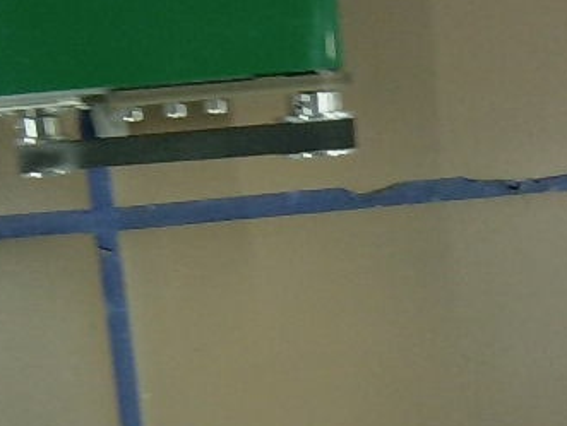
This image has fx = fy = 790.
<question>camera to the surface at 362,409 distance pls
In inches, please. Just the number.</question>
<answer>14.2</answer>
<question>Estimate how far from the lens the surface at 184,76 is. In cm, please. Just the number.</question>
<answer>26.7</answer>
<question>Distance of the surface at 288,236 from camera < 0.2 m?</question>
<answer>no</answer>
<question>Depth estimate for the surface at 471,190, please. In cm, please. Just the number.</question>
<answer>35.1</answer>
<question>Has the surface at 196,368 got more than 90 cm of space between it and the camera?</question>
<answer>no</answer>
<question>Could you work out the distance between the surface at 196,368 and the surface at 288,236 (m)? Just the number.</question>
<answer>0.073</answer>
